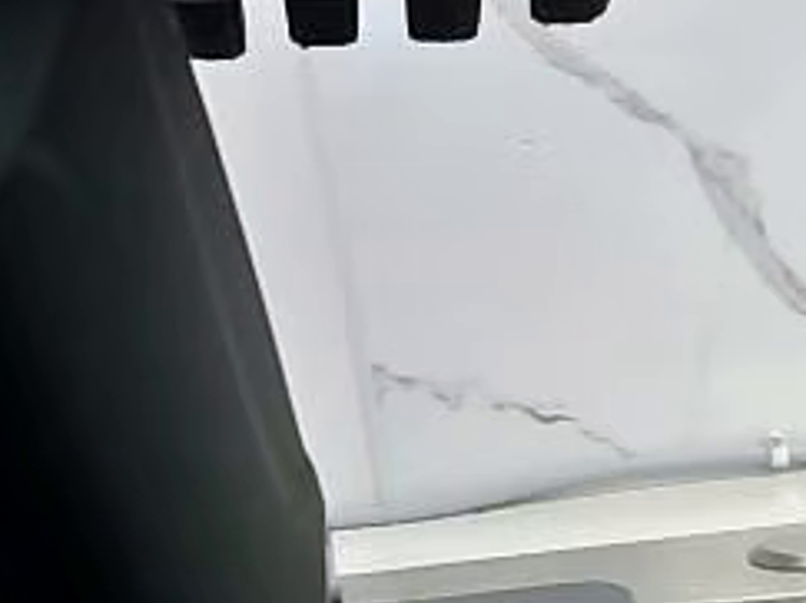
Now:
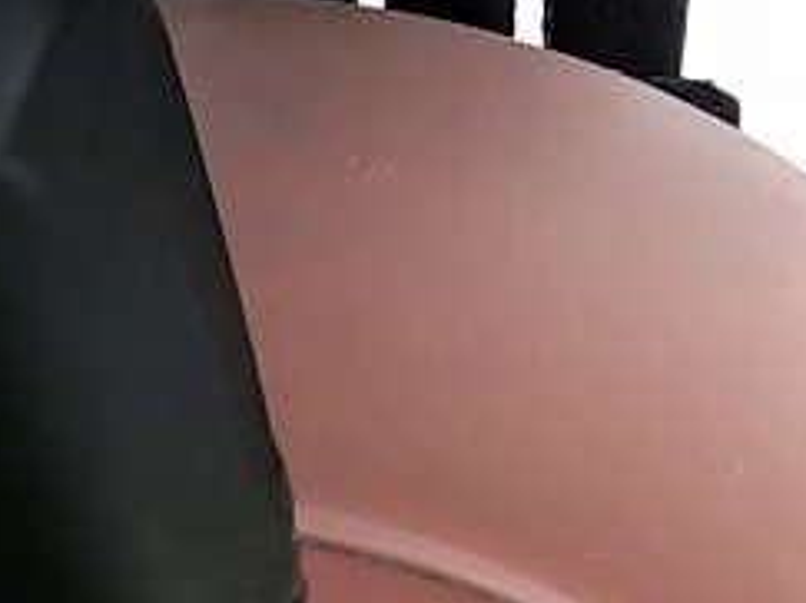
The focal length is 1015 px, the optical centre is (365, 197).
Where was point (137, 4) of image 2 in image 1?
on the gripper
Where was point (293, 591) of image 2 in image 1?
on the gripper
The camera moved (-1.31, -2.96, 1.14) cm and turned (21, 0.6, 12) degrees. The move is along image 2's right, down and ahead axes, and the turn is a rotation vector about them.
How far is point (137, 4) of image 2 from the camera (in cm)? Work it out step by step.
Match in image 1: it moves with the camera, so can't triangulate
Depth ≈ 6.8 cm
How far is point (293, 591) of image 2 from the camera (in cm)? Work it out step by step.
Match in image 1: it moves with the camera, so can't triangulate
Depth ≈ 7.9 cm
